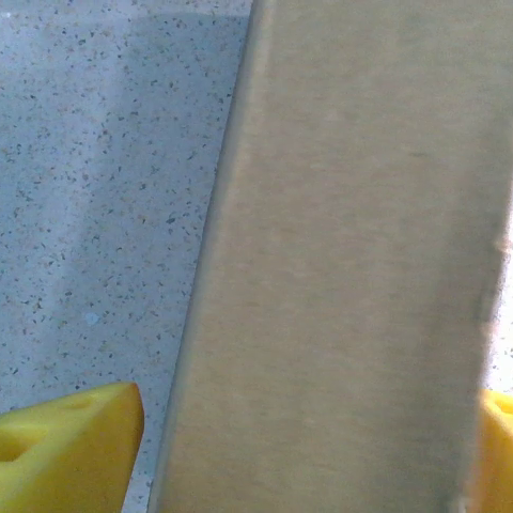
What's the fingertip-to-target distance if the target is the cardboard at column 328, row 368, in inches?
0.6 in.
